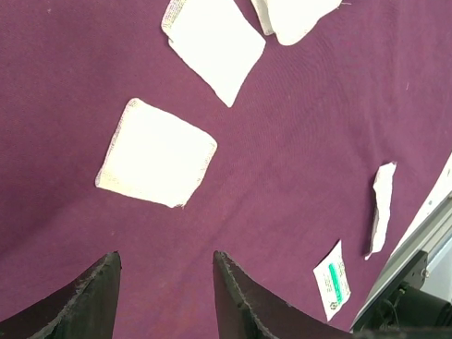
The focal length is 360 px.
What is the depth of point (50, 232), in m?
0.181
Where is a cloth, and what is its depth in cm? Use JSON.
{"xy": [157, 160], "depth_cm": 21.0}
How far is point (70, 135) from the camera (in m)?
0.175
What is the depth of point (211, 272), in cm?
26.6
